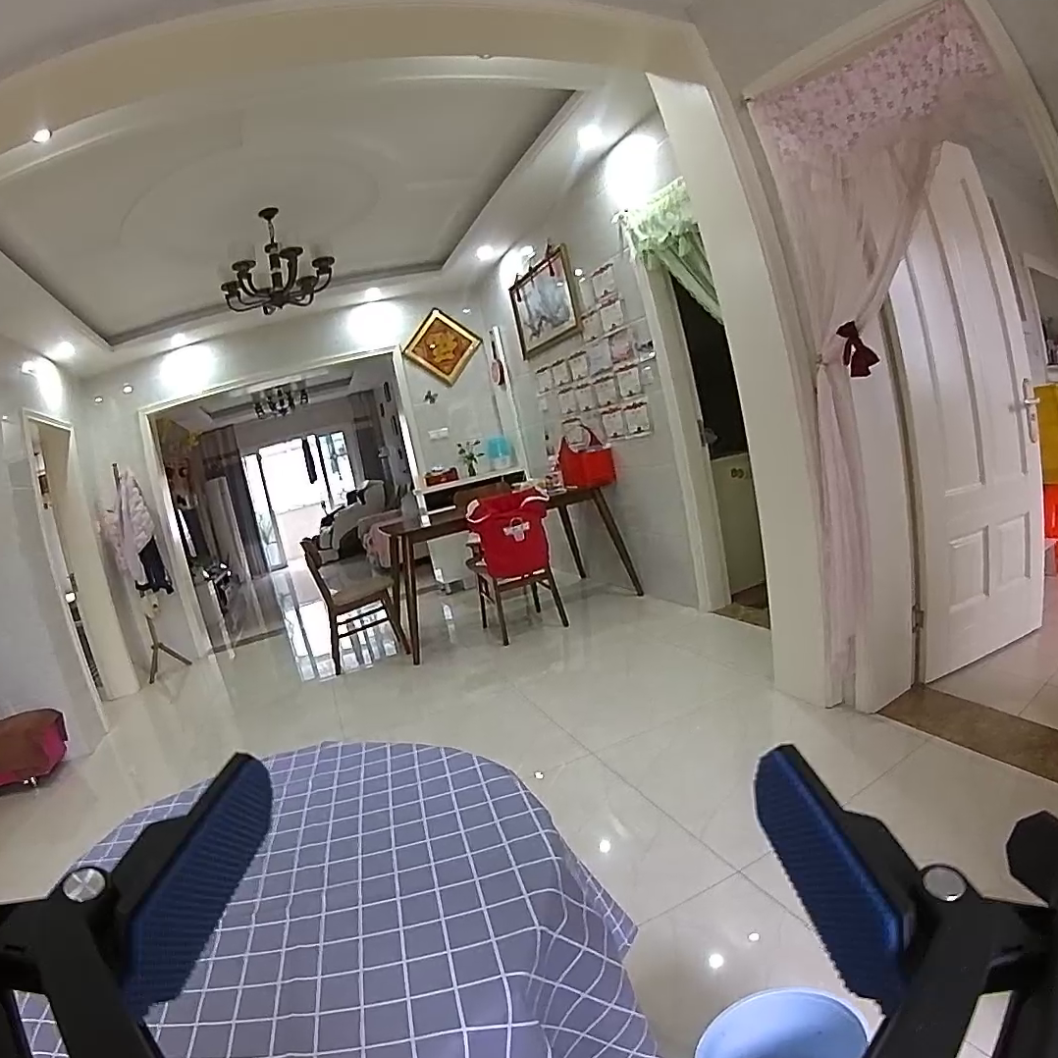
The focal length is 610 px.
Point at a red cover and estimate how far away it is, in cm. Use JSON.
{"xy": [507, 521], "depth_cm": 300.1}
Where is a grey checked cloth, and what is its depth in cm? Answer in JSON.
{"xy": [409, 969], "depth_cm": 33.6}
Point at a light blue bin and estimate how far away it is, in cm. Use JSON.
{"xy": [797, 1031], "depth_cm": 62.1}
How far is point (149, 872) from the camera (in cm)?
6.7
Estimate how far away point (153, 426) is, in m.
3.907
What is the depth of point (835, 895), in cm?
7.3
